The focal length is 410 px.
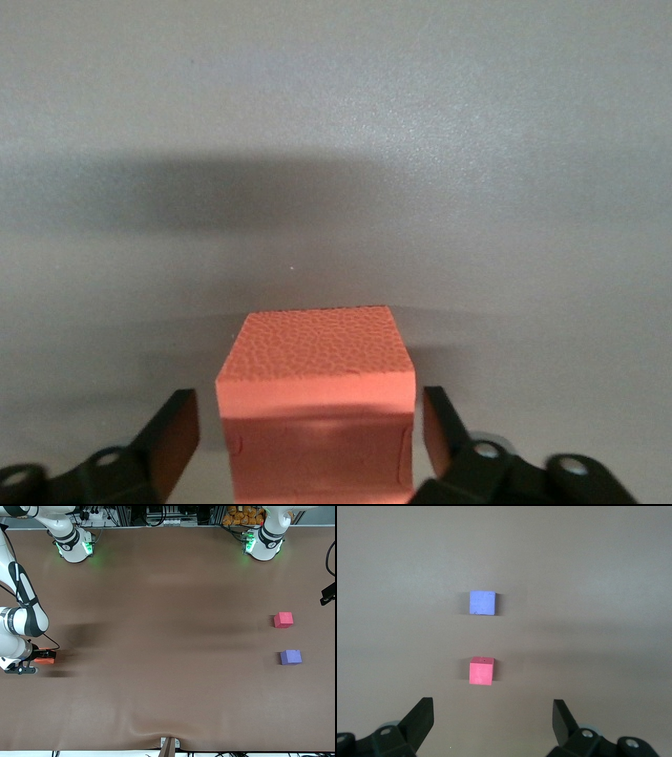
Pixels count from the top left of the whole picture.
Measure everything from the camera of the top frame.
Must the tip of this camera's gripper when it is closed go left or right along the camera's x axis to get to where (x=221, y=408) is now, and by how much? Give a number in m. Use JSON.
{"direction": "left", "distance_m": 0.025}

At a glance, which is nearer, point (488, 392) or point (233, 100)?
point (233, 100)

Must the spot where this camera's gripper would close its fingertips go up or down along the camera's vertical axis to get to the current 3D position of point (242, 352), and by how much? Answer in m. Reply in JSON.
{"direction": "up", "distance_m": 0.026}

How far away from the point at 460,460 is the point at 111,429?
157 millimetres

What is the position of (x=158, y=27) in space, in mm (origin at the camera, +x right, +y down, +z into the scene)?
(-66, -83, 149)

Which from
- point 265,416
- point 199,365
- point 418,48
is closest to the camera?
point 265,416

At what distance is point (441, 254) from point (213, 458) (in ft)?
0.455

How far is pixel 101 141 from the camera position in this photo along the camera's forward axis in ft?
0.514

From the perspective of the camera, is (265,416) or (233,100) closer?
(265,416)

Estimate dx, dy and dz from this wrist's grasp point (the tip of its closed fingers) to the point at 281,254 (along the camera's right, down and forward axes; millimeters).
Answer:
(-12, -59, 3)

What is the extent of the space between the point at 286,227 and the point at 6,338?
0.130 meters

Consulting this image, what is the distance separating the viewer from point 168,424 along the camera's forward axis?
12.7 cm

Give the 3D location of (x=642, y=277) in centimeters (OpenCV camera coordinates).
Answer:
(12.9, 1.0, 17.2)

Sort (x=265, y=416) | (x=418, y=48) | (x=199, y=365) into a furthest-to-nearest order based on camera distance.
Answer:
1. (x=199, y=365)
2. (x=418, y=48)
3. (x=265, y=416)

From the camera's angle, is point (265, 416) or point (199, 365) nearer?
point (265, 416)

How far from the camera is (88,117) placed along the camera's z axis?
15.5cm

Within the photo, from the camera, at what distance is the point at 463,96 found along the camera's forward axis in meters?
0.155

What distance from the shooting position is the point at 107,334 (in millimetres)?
173

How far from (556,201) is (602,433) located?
0.112 metres

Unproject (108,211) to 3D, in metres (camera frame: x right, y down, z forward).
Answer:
(-0.093, -0.017, 0.162)

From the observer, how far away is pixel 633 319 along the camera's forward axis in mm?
175

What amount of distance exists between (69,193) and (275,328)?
0.323 feet

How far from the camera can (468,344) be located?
0.579 ft

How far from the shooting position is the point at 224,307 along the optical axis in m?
0.172

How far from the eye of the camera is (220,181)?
6.32 inches

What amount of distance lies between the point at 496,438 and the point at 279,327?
0.116 meters

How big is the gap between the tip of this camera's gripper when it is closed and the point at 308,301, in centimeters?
4.0
